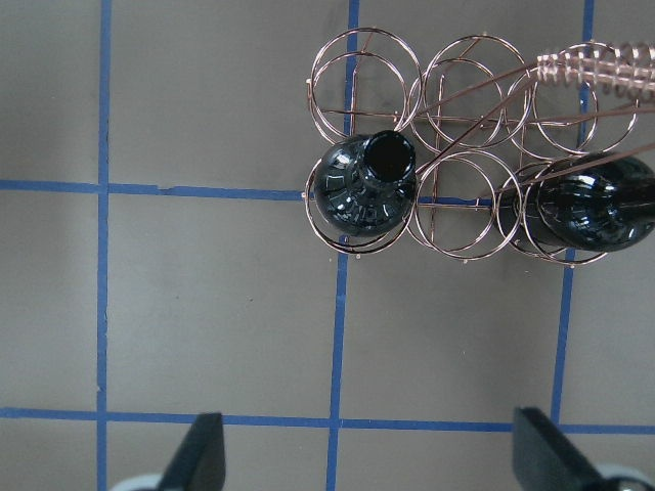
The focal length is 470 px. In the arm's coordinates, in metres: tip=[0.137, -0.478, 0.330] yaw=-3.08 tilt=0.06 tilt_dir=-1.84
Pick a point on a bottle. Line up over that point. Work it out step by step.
Bottle: at (364, 179)
Going straight down, the gripper lands at: (336, 290)
Offset right in the image ~ 0.008 m
Offset up in the image ~ 0.089 m
Image right, in the arm's axes = (cos(yaw), sin(yaw)) = (cos(-3.08), sin(-3.08)) = (-0.998, -0.062)
Image up, in the arm's axes = (-sin(yaw), cos(yaw)) = (0.062, -0.998)
Move = offset right * image right + offset up * image up = 0.008 * (-0.998, -0.062) + 0.089 * (0.062, -0.998) = (-0.002, -0.089) m
New position = tip + move = (0.137, -0.478) + (-0.002, -0.089) = (0.135, -0.567) m
Length of the move = sqrt((-0.002)**2 + (-0.089)**2) = 0.089 m
Lined up before the move (within 0.02 m)? 0.089 >= 0.02, so no
